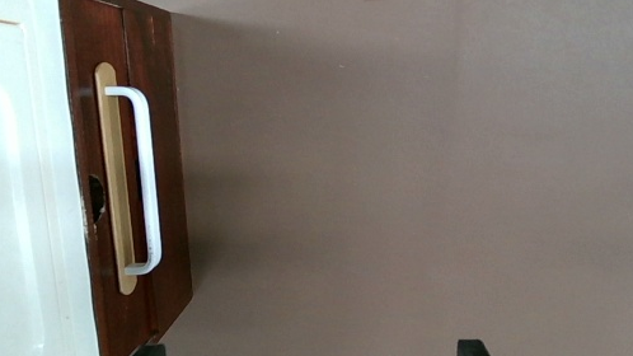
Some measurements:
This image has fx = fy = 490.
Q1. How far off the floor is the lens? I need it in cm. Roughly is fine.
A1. 55 centimetres

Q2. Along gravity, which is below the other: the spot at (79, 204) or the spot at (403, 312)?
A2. the spot at (403, 312)

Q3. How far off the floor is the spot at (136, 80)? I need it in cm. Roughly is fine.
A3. 9 centimetres

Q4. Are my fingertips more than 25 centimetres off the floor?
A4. yes

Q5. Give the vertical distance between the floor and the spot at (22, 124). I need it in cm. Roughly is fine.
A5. 24 centimetres

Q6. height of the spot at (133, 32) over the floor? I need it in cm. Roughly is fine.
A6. 8 centimetres

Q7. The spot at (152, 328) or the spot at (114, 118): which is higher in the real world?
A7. the spot at (114, 118)

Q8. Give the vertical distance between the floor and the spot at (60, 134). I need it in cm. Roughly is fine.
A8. 21 centimetres

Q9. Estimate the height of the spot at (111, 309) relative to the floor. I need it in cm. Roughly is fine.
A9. 17 centimetres

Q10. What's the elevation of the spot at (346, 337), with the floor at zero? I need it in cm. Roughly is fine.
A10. 0 centimetres

